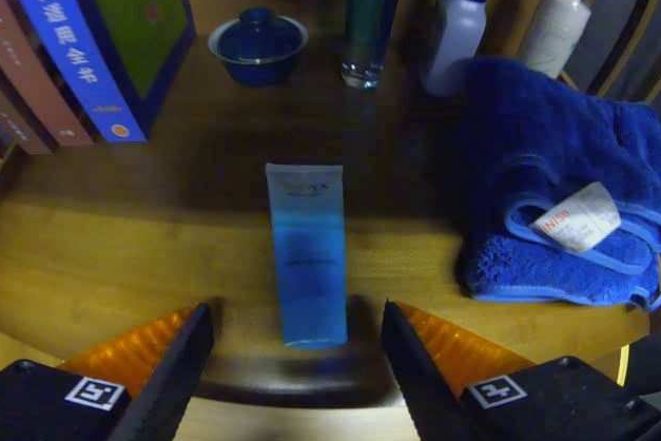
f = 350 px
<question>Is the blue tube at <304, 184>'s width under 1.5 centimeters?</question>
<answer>nope</answer>
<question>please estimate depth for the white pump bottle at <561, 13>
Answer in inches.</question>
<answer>about 7.0 inches</answer>
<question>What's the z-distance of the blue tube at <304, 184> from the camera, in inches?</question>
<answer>about 8.5 inches</answer>
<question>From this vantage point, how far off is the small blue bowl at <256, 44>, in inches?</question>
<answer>about 9.1 inches</answer>
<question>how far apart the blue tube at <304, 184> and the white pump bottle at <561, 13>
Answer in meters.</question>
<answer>about 0.252 meters</answer>
